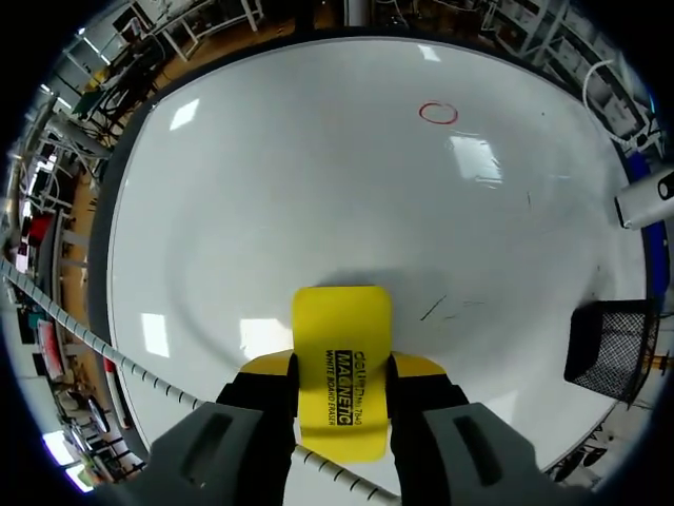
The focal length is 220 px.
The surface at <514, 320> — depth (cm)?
12.0 cm
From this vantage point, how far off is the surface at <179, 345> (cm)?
13.7 cm
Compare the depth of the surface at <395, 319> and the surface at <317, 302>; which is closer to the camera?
the surface at <317, 302>
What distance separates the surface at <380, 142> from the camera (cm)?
14.6 cm
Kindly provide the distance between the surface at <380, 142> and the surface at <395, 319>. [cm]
12.4 cm
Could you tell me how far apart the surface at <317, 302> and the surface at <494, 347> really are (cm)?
12.7 cm
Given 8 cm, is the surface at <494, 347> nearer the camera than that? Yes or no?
no
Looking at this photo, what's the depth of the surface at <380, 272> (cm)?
13.4 cm
